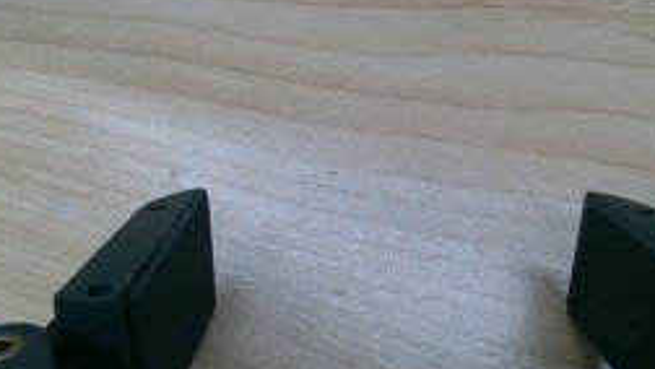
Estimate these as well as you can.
Operator: Does the point at 45,40 appear deeper in the image than the point at 126,333? Return a boolean.
Robot: True
Operator: If you stretched a string from the point at 40,263 straight to the point at 141,6, how long would it be, in mm?
Robot: The 3D distance between the point at 40,263 and the point at 141,6 comes to 71mm.
Operator: What's the z-distance of the point at 141,6 from the camera, in mm?
Robot: In this image, the depth of the point at 141,6 is roughly 145mm.
Operator: Looking at this photo, what's the depth of the point at 40,263, in mm?
Robot: The point at 40,263 sits 109mm from the camera.
Operator: Please report the distance between the lens and the point at 22,133. Report lengths in mm.
Robot: The distance between the camera and the point at 22,133 comes out to 126mm.
Operator: Depth estimate for the point at 245,263, please. Report lengths in mm.
Robot: In camera coordinates, the point at 245,263 has a depth of 108mm.
